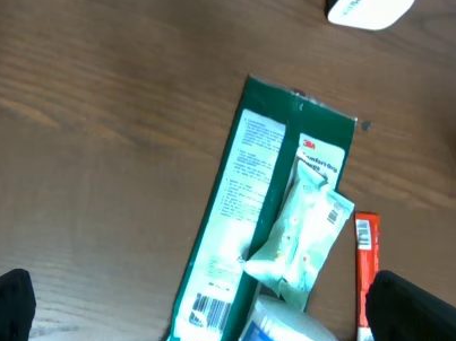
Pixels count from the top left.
If I want the fingers aimed exactly at the barcode near 211,308, how do I shift them without going forward? Answer: right 1.4 cm, down 21.6 cm
How far left or right of the fingertips is the packet near 286,262? Answer: right 8.6 cm
If the gripper moves 40 cm in the direction it points, is it still short of the packet near 286,262, or not? Reply YES or NO. Answer: NO
What's the forward offset of the barcode near 211,308 from the fingertips along the tool axis? Answer: approx. 18.8 cm
